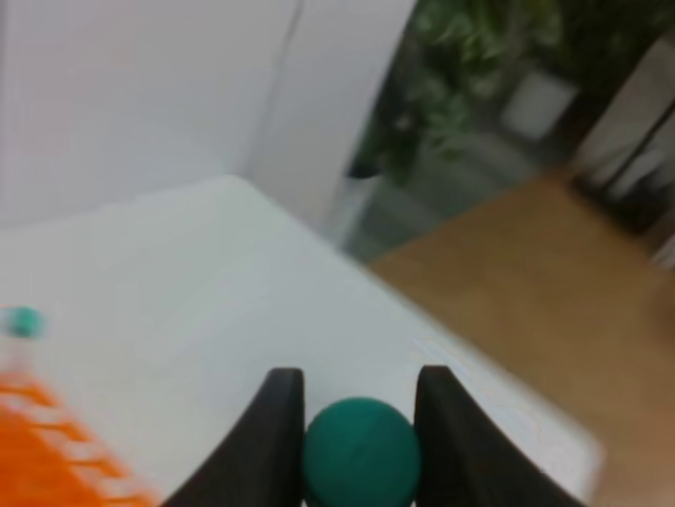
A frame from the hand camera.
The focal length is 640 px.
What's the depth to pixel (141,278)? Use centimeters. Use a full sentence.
In this image, the depth of pixel (141,278) is roughly 61 centimeters.
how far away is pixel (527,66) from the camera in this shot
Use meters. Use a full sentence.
The distance from the camera to pixel (527,66) is 2.75 meters.
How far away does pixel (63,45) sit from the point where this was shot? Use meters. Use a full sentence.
Pixel (63,45) sits 0.52 meters from the camera.
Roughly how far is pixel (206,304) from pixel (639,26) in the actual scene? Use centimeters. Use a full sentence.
In the real scene, pixel (206,304) and pixel (639,26) are separated by 266 centimeters, point to point.
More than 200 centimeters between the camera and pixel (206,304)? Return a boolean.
False
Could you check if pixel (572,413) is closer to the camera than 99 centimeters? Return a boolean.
False
